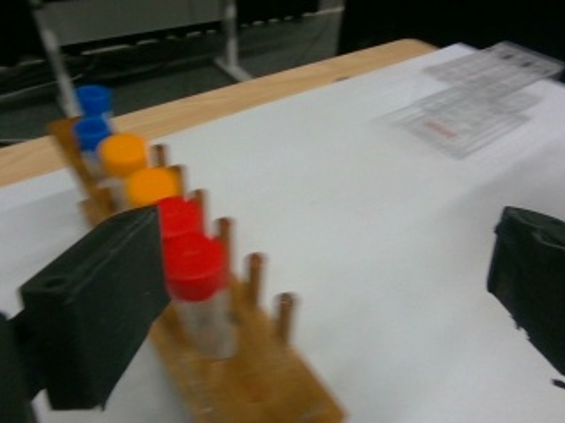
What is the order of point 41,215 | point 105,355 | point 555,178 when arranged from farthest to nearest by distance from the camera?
point 555,178, point 41,215, point 105,355

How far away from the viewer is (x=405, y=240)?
12.43 inches

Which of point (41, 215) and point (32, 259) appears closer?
point (32, 259)

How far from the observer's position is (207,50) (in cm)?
210.1

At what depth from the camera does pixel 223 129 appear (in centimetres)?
41.9

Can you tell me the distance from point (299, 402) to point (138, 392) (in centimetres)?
10.9

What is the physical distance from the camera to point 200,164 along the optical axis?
14.67 inches

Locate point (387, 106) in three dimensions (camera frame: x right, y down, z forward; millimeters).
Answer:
(133, -133, 481)

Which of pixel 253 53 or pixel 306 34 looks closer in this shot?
pixel 253 53

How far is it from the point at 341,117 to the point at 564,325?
1.346 feet

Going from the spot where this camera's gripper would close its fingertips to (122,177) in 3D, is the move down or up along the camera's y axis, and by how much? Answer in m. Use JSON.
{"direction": "up", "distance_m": 0.023}

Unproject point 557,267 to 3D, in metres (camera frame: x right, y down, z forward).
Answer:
(0.049, 0.010, 0.066)

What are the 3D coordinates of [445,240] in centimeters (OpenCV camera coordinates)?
(13.7, 2.4, 31.8)

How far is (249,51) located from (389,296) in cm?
208.3

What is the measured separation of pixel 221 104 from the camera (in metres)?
0.50

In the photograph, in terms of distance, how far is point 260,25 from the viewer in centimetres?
242.1

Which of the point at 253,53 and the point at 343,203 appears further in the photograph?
the point at 253,53

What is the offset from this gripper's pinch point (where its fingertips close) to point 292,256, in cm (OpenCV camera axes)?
(-0.5, 2.7, 18.4)

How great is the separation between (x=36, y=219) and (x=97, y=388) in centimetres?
29.4

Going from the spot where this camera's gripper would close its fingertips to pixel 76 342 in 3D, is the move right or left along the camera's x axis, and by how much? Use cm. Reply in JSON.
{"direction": "left", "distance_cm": 4.5}

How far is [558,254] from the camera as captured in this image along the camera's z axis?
66 millimetres

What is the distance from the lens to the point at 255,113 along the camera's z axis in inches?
17.64

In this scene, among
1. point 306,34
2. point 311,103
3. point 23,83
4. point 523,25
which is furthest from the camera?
point 306,34

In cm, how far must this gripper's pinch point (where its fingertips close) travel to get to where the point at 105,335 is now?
6.4

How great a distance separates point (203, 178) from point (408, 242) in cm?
19.0

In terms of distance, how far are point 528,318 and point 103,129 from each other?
192mm

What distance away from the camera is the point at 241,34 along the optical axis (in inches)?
90.85
